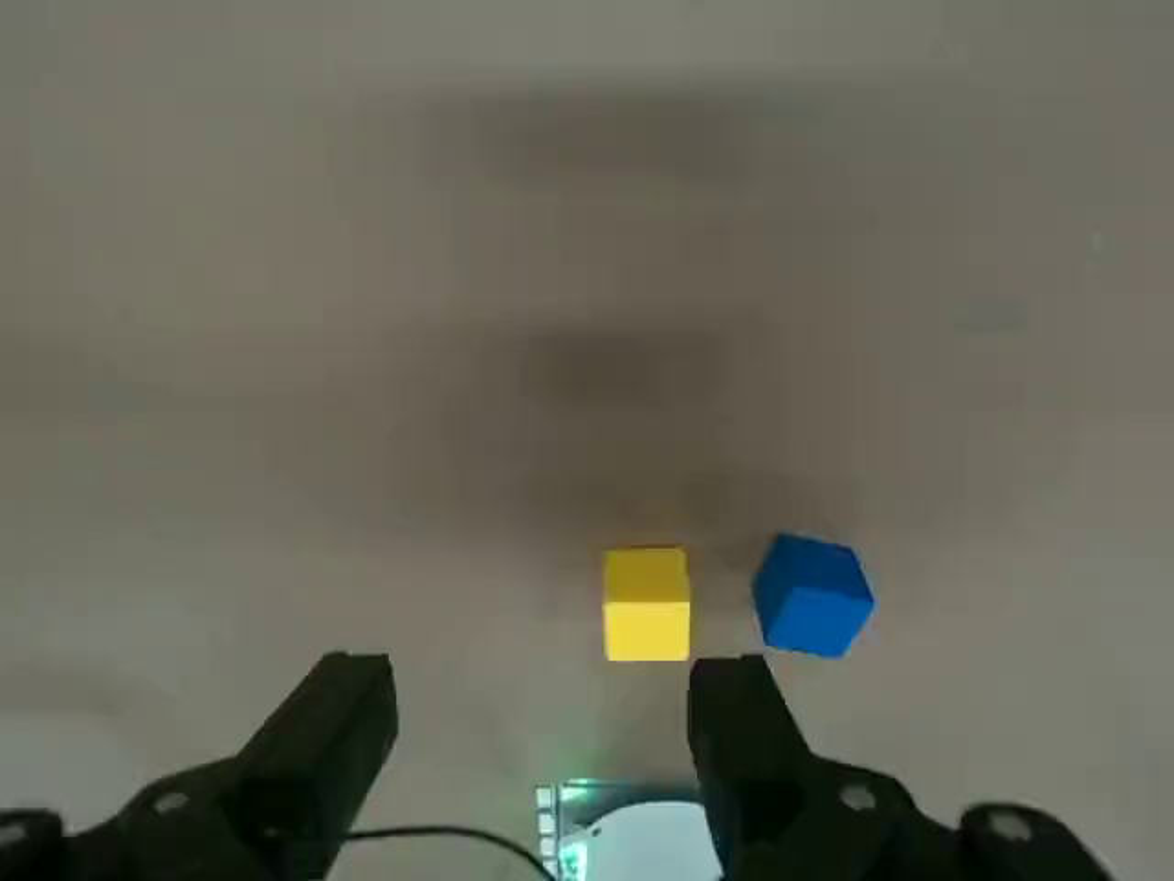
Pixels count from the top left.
Query: How wide is the yellow cube seen at (646, 579), so I know how far to open the claw?
Result: approximately 47 millimetres
Query: How wide is the blue cube seen at (813, 597), so I know how far to open the claw?
Result: approximately 69 millimetres
Query: Report the depth value at the yellow cube seen at (646, 579).
Result: approximately 410 millimetres
